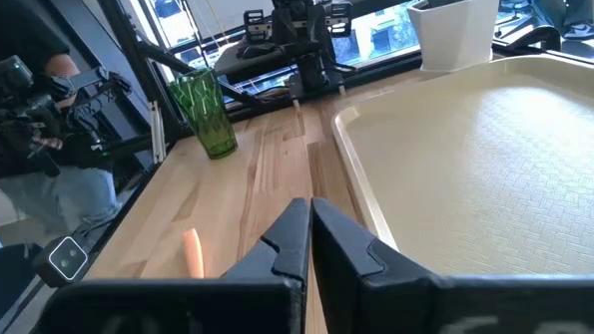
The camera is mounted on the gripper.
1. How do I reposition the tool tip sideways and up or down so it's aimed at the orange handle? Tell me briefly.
Before approaching the orange handle, the arm must first move 121mm left and 184mm down.
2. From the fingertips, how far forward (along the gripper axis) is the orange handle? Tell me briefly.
For the fingertips to be even with the orange handle, the arm must advance 248mm.
